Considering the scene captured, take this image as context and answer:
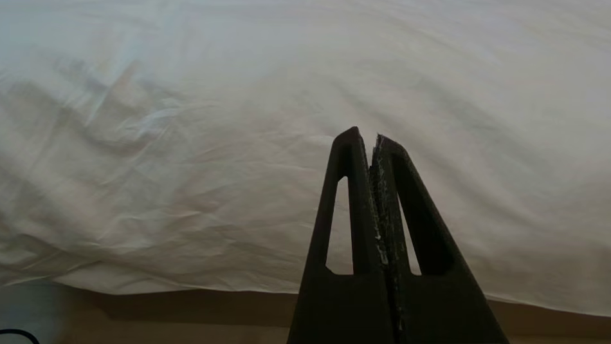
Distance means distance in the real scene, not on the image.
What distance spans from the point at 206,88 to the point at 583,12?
16.74 inches

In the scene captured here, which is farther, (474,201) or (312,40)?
(312,40)

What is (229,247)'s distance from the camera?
42.5 centimetres

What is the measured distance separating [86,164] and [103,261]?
0.107m

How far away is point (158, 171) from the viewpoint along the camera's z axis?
399mm

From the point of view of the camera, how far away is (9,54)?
0.409 m

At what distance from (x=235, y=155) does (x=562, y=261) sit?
1.074 ft

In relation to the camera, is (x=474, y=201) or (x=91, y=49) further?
(x=91, y=49)

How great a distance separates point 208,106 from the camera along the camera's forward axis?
383 mm

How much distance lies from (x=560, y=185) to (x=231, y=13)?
0.360 metres

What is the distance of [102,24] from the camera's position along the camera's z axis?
432mm

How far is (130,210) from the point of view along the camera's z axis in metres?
0.416

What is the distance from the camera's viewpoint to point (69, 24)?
432 mm

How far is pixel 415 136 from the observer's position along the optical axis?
37.3 centimetres

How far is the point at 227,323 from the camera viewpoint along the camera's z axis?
2.690 ft

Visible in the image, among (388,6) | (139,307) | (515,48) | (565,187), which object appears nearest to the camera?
(565,187)

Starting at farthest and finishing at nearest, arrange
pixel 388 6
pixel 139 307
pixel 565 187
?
pixel 139 307, pixel 388 6, pixel 565 187

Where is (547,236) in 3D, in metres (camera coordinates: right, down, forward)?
(0.223, 0.059, 0.369)

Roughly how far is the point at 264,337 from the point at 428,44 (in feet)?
2.052

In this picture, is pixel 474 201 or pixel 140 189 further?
pixel 140 189

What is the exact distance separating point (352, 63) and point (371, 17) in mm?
78

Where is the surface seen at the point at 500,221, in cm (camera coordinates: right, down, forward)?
(18.0, 4.6, 37.2)

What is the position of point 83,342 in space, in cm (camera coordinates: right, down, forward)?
(-40.7, 31.4, 80.5)
